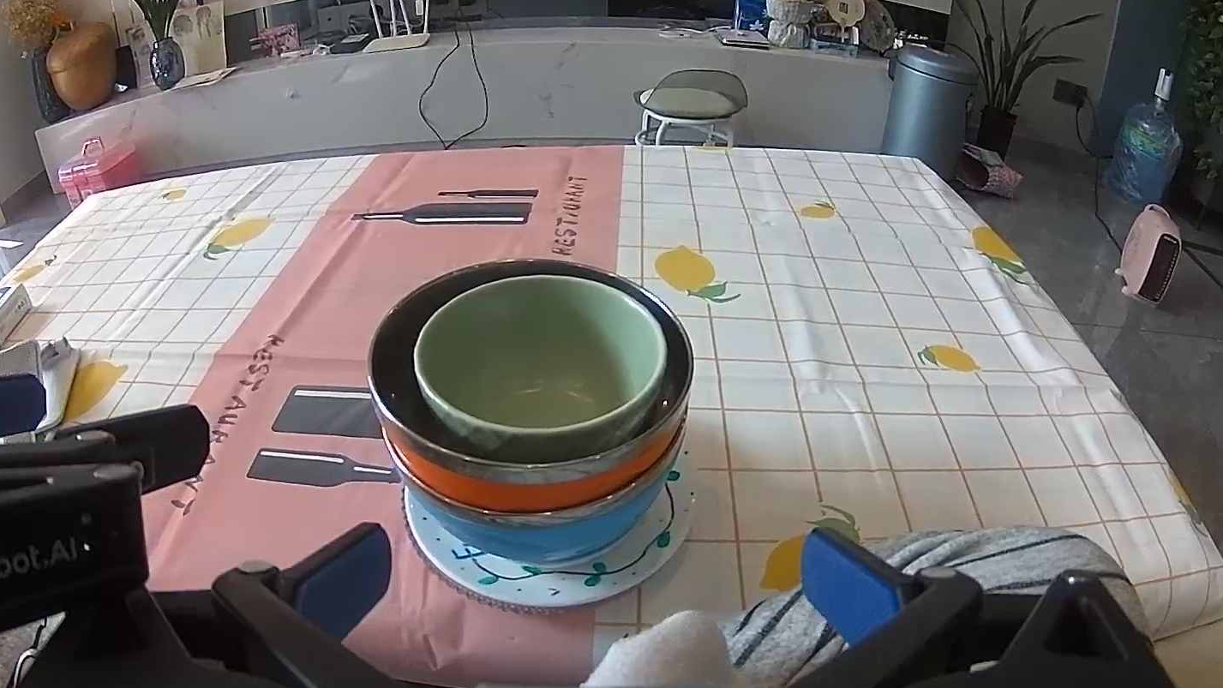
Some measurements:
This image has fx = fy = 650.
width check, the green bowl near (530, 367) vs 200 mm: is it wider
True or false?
False.
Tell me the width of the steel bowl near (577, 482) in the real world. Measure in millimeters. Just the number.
120
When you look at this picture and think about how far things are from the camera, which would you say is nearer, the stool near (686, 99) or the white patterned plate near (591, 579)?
white patterned plate
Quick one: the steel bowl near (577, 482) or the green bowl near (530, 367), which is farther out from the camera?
green bowl
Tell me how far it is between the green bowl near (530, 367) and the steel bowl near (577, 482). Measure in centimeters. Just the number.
7.8
